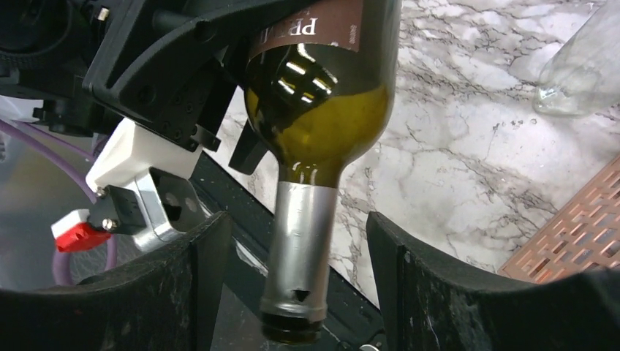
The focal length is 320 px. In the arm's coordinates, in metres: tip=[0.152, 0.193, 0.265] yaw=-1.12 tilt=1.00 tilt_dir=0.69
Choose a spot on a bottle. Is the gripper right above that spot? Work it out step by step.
Bottle: at (322, 66)
Going straight down, the gripper lands at: (300, 217)
Error right in the picture ~ 0.018 m
Error up in the picture ~ 0.061 m
Picture right, in the arm's axes = (cos(yaw), sin(yaw)) = (cos(-1.12), sin(-1.12)) = (0.436, -0.900)
Picture up, in the arm's axes = (-sin(yaw), cos(yaw)) = (0.900, 0.436)
Move = error right * picture right + error up * picture up = 0.018 * (0.436, -0.900) + 0.061 * (0.900, 0.436) = (0.063, 0.010) m
New position = tip + move = (0.152, 0.193) + (0.063, 0.010) = (0.215, 0.203) m
Length of the move = sqrt(0.063**2 + 0.010**2) = 0.064 m
Lined up (within 0.02 m)? 0.064 >= 0.02, so no
